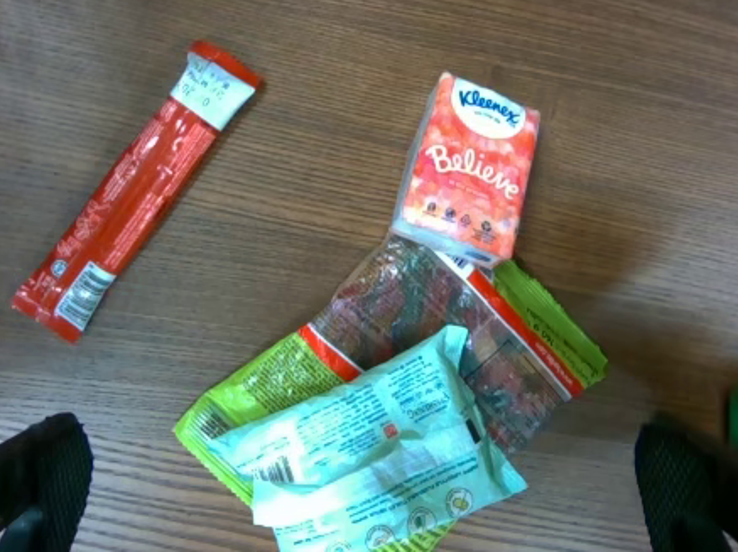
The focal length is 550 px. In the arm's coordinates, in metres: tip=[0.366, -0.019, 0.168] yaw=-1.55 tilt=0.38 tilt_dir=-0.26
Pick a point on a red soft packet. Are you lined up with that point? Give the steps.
Red soft packet: at (58, 296)
Spot straight below the gripper: (324, 285)
Gap right in the picture ≈ -0.124 m
Gap up in the picture ≈ -0.002 m
Picture right, in the arm's axes = (cos(yaw), sin(yaw)) = (cos(-1.55), sin(-1.55)) = (0.021, -1.000)
Picture up, in the arm's axes = (-sin(yaw), cos(yaw)) = (1.000, 0.021)
Move = gap right * picture right + gap up * picture up = -0.124 * (0.021, -1.000) + (-0.002) * (1.000, 0.021) = (-0.005, 0.124) m
Goal = tip + move = (0.366, -0.019) + (-0.005, 0.124) = (0.361, 0.105) m
Length of the move = sqrt((-0.005)^2 + 0.124^2) = 0.124 m
Lined up (within 0.02 m)? 0.124 >= 0.02, so no
